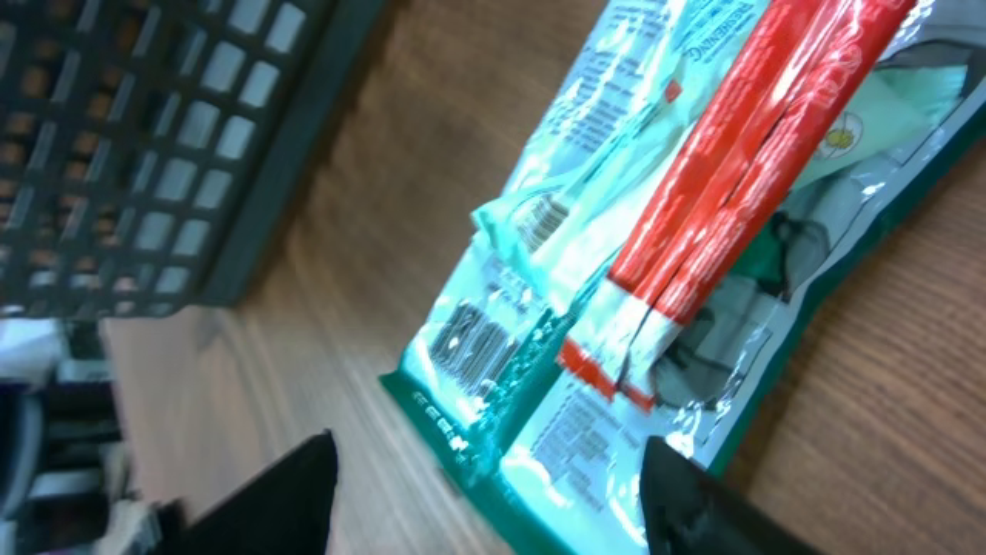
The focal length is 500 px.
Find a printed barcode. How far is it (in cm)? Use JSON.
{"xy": [473, 347], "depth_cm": 21.1}
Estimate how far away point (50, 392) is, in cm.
210.6
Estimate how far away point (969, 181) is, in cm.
13.6
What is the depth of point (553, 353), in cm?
19.0
